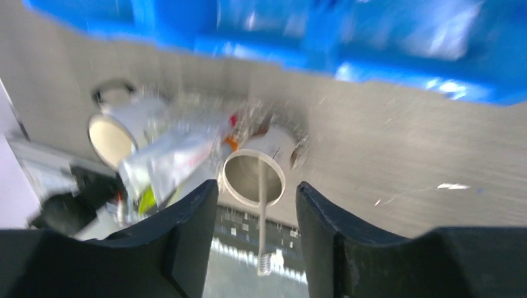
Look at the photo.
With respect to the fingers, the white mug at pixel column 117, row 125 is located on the left.
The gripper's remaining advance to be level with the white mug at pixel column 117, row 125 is 15.9cm.
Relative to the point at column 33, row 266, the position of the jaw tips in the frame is higher.
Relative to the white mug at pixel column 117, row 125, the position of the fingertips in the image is lower.
